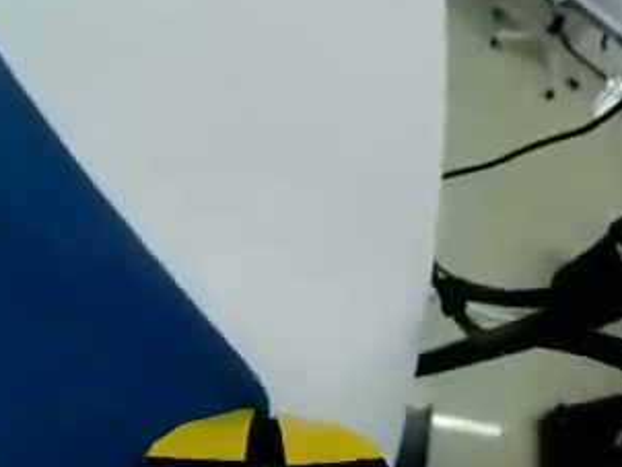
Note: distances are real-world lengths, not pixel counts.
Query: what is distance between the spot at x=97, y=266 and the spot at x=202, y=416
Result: 58 mm
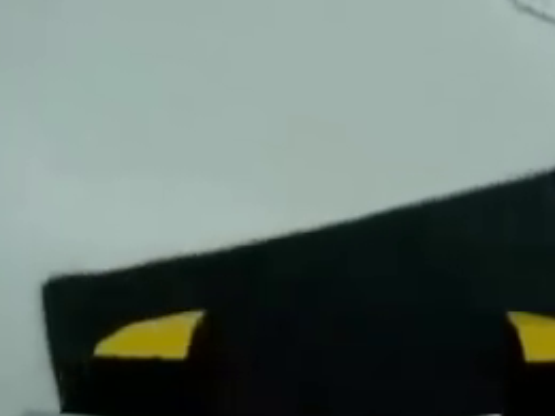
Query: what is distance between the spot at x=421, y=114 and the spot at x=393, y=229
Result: 89 mm
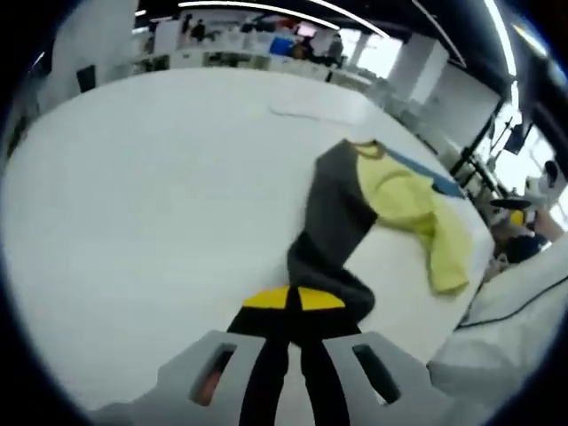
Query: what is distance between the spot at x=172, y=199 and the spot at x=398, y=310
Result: 310 mm
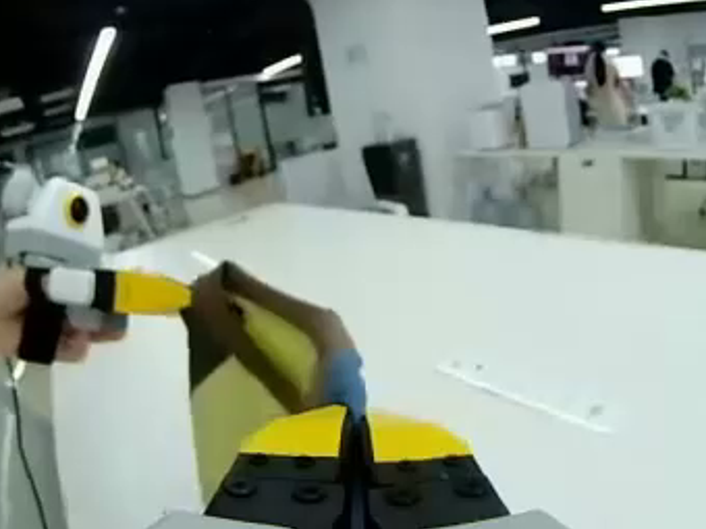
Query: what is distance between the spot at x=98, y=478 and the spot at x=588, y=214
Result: 2456 mm
